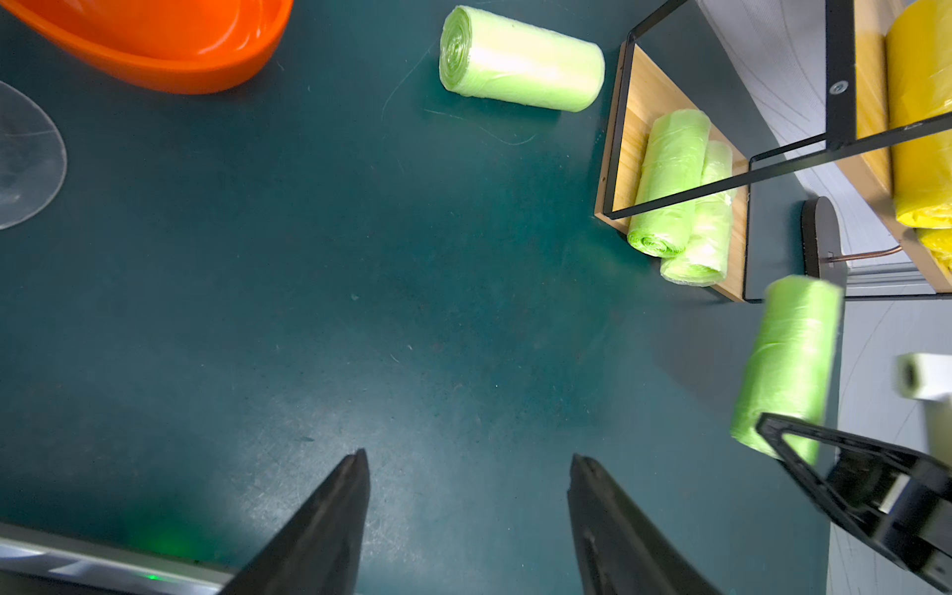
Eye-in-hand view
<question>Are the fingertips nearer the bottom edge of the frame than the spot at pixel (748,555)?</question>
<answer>no</answer>
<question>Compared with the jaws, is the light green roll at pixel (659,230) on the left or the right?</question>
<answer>right</answer>
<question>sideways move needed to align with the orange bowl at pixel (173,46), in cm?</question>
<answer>left by 15.2</answer>
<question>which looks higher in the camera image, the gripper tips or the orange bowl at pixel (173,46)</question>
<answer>the orange bowl at pixel (173,46)</answer>
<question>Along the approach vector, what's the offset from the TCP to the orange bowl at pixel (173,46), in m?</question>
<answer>0.142</answer>
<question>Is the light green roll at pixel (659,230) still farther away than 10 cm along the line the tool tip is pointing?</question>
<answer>yes</answer>
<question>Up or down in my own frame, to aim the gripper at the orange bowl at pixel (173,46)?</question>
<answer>up</answer>
